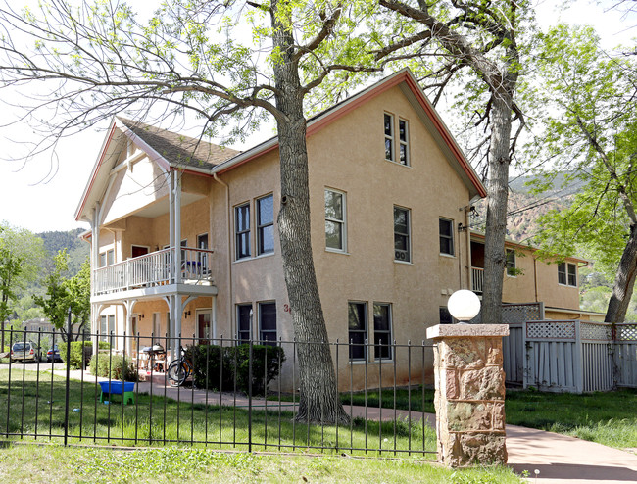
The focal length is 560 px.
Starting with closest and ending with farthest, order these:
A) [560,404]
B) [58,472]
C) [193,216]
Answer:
[58,472] → [560,404] → [193,216]

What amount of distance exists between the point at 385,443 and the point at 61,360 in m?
29.7

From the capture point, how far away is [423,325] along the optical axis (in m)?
17.0

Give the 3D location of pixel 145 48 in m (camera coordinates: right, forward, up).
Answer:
(-2.85, 9.16, 3.19)

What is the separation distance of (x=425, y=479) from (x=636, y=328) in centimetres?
1287

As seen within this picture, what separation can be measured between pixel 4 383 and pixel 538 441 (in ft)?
45.0

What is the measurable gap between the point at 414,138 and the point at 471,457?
1322cm

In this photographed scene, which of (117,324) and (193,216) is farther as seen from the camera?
(117,324)

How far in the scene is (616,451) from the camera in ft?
24.5

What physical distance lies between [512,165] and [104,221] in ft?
51.3

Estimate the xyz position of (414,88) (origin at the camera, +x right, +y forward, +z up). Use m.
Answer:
(3.02, 17.56, 4.84)

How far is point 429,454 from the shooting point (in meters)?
6.85

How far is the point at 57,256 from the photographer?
37812mm

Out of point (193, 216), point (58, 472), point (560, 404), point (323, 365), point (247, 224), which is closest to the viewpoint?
point (58, 472)

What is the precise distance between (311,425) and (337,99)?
10279mm

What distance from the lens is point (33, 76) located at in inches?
332

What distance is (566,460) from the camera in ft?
22.2

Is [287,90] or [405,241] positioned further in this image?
[405,241]

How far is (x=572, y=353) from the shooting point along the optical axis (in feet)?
46.7

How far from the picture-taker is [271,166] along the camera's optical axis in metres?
14.9

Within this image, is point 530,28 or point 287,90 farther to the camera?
point 530,28

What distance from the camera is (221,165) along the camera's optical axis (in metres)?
15.7

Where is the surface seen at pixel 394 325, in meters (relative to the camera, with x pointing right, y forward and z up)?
(2.19, 16.06, -2.42)
